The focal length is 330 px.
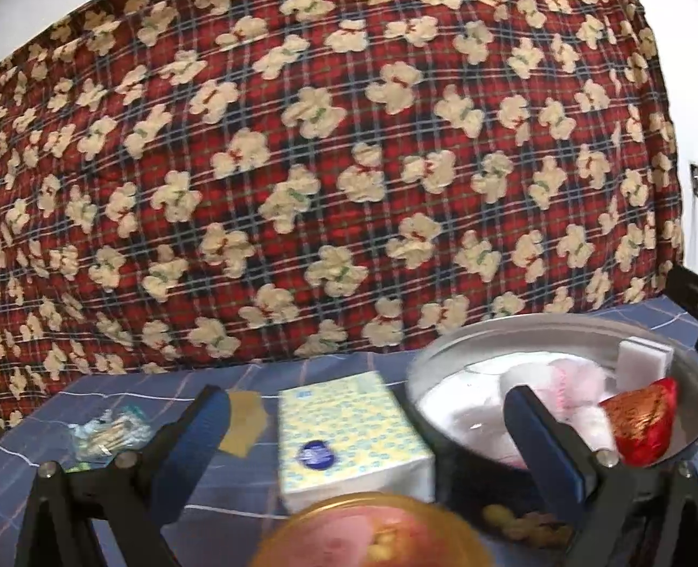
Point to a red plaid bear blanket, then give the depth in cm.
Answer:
[321,153], 38.7 cm

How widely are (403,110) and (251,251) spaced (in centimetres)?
26.8

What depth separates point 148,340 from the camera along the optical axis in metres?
0.442

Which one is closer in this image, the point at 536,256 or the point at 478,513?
the point at 478,513

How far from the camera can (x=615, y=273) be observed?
456 mm

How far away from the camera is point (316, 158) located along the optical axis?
388 millimetres

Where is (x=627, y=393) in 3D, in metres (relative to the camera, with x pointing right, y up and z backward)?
(0.234, -0.091, -0.192)

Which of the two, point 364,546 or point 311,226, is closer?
point 364,546

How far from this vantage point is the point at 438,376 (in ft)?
1.042

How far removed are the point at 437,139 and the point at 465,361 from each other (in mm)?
286

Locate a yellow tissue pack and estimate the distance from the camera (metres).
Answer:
[349,433], 0.204 metres

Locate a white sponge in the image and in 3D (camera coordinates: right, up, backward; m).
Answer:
(642, 357), at (0.268, -0.065, -0.207)

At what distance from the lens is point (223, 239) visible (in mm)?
403

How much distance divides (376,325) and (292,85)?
346mm

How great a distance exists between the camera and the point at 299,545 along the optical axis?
0.387ft

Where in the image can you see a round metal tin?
(696, 389)

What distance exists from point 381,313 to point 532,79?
44.2 cm

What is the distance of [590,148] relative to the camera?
40.8 centimetres

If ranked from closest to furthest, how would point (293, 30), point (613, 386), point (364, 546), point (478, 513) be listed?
1. point (364, 546)
2. point (478, 513)
3. point (613, 386)
4. point (293, 30)

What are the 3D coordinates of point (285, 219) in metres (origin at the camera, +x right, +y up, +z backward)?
(-0.080, 0.081, -0.404)

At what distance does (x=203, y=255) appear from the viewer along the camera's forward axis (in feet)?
1.338
